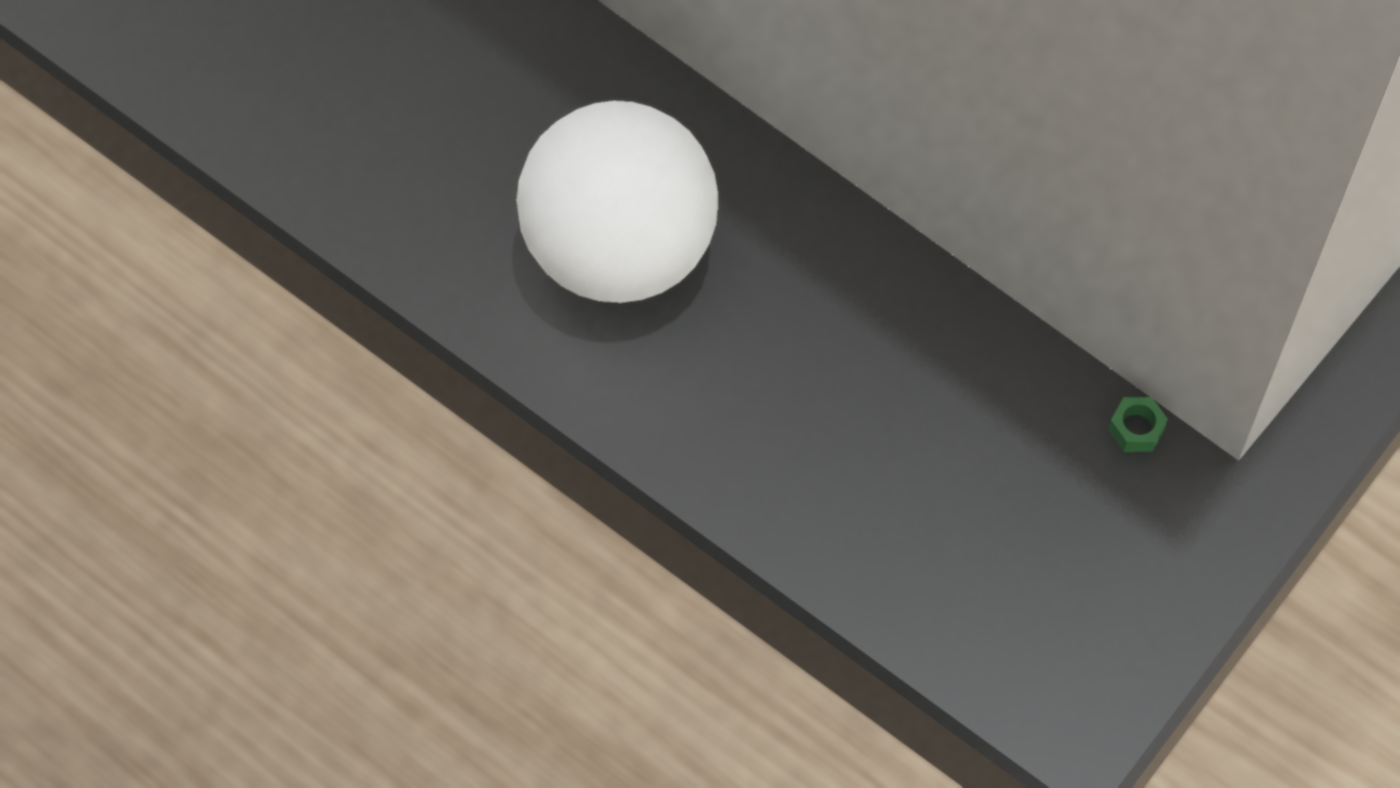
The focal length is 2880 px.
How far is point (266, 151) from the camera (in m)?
0.60
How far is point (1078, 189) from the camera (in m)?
0.53
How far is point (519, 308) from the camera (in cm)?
58.5
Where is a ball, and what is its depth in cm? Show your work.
Location: (617, 201)
Edges: (517, 201), (717, 201)
Span in pixels = 717 - 517 = 200 px
Actual span ~ 3.9 cm
Distance = focal length * actual span / span in pixels = 2880 * 3.9 / 200 = 56.2 cm
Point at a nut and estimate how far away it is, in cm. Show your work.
Location: (1141, 409)
Edges: (1123, 450), (1152, 398)
Span in pixels = sqrt((1152 - 1123)**2 + (450 - 398)**2) = 60 px
Actual span ~ 1.2 cm
Distance = focal length * actual span / span in pixels = 2880 * 1.2 / 60 = 57.6 cm
